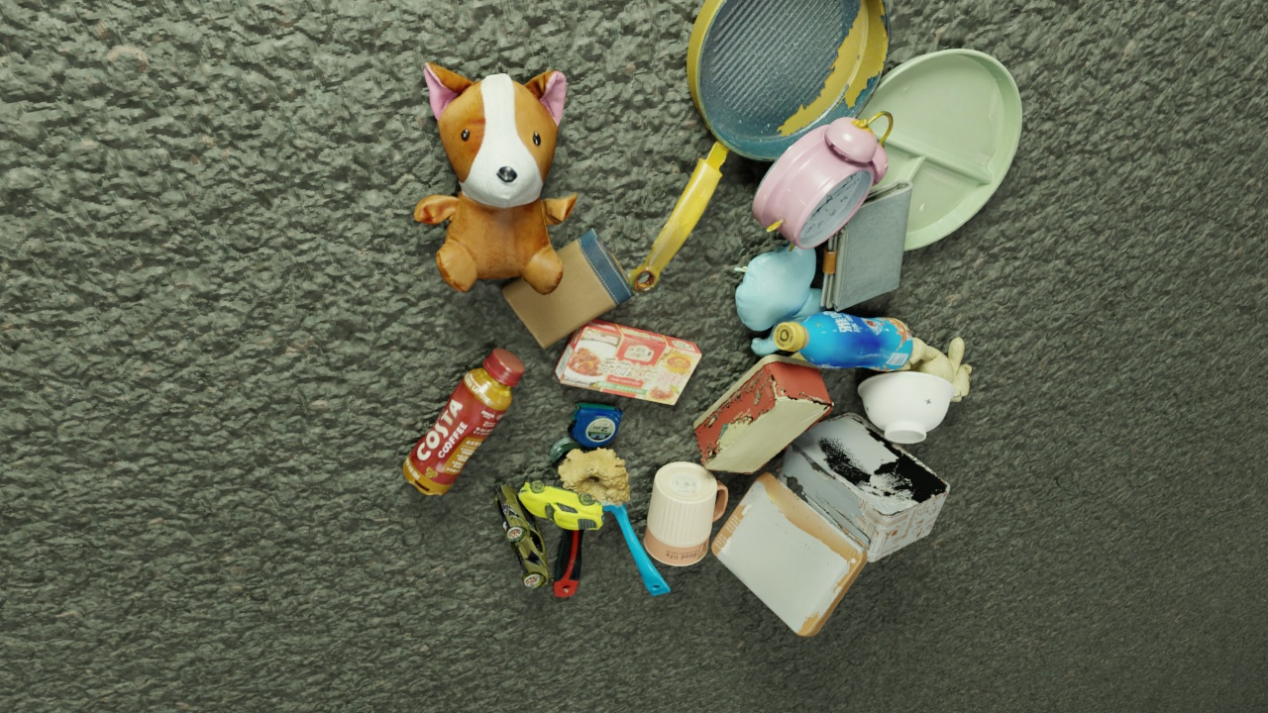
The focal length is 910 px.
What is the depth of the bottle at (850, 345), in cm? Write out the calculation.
Opposite edges: (771, 335), (913, 344)
Physical size ~ 16.2 cm
Size in pixels = sqrt((913 - 771)**2 + (344 - 335)**2) = 142 px
Depth = focal length * physical size / size in pixels = 910 * 16.2 / 142 = 103.8 cm
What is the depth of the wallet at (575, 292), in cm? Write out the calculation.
Opposite edges: (521, 321), (617, 260)
Physical size ~ 11.6 cm
Size in pixels = sqrt((617 - 521)**2 + (321 - 260)**2) = 114 px
Depth = focal length * physical size / size in pixels = 910 * 11.6 / 114 = 92.6 cm
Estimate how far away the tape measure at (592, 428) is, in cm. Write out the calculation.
Opposite edges: (570, 425), (619, 425)
Physical size ~ 5.7 cm
Size in pixels = 619 - 570 = 49 px
Depth = focal length * physical size / size in pixels = 910 * 5.7 / 49 = 105.9 cm
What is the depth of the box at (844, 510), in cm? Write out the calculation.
Opposite edges: (754, 594), (901, 447)
Physical size ~ 25.8 cm
Size in pixels = sqrt((901 - 754)**2 + (594 - 447)**2) = 208 px
Depth = focal length * physical size / size in pixels = 910 * 25.8 / 208 = 112.9 cm
